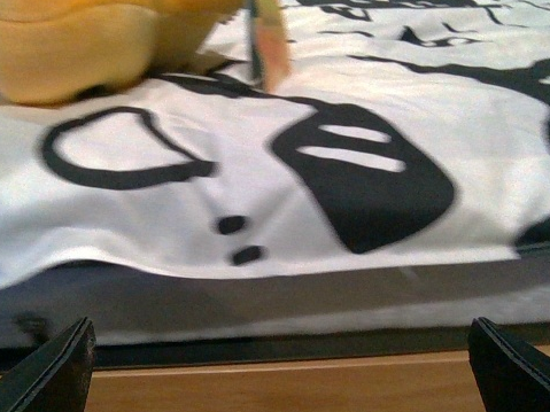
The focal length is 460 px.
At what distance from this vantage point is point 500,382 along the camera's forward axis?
0.090 m

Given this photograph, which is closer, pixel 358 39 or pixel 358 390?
pixel 358 390

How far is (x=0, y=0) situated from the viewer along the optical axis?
20.6cm

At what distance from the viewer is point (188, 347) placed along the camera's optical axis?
21.7cm

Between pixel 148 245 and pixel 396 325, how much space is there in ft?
0.422

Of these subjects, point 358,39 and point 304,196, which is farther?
point 358,39

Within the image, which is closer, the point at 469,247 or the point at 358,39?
the point at 469,247

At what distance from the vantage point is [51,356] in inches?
3.11

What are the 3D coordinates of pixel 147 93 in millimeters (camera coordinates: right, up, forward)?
(-69, 61, 246)

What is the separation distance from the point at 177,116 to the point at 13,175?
8.0 cm

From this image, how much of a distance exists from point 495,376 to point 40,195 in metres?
0.163

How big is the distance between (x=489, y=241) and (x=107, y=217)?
0.165m

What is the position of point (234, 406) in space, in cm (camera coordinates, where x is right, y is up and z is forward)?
(-2.0, -9.9, 21.9)

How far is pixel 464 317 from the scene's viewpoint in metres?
0.229

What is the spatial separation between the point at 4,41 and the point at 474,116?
0.781 feet

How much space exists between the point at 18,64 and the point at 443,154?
0.689ft

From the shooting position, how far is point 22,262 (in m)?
0.171

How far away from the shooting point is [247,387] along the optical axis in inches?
8.52

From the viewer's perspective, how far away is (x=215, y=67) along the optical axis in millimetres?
310

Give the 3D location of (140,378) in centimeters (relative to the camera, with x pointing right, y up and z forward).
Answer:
(-6.1, -7.9, 20.0)

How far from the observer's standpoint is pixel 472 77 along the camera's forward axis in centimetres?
31.2
